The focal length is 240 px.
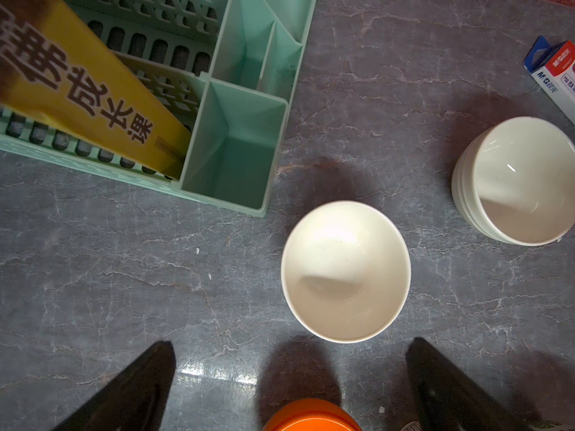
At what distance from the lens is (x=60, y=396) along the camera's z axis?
0.809 ft

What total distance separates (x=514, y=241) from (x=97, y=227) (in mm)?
412

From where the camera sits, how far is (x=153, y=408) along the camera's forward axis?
0.084 m

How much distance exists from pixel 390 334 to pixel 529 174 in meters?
0.224

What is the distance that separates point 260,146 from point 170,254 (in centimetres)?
14.6

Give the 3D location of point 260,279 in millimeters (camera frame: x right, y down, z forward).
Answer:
(-29, 66, 267)

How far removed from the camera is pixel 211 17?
23.7 centimetres

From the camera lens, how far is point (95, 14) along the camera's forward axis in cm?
26.4

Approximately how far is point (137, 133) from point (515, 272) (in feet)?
1.311

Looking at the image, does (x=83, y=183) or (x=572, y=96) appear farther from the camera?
(x=572, y=96)

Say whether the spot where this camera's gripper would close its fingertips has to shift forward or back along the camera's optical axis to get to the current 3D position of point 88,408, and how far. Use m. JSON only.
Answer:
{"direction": "back", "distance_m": 0.031}

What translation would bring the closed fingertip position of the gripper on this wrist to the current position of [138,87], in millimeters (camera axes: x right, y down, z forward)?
(-80, -113, 33)

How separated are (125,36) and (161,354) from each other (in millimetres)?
320

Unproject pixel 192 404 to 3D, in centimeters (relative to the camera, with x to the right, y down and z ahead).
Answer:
(-9.9, 18.4, 25.4)

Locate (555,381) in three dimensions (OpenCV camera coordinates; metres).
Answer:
(0.313, 0.181, 0.280)

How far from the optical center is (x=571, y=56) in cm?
28.4

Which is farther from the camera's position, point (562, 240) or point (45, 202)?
point (562, 240)

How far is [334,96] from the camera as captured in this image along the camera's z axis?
0.281m

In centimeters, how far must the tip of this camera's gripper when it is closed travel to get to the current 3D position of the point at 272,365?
19.6

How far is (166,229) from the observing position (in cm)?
26.2

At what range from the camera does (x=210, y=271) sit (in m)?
0.263

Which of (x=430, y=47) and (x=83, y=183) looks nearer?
(x=83, y=183)

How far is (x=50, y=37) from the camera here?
0.274ft

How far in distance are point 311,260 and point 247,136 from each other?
5.65 inches

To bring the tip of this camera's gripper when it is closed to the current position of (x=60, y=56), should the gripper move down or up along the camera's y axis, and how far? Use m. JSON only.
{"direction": "up", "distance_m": 0.104}
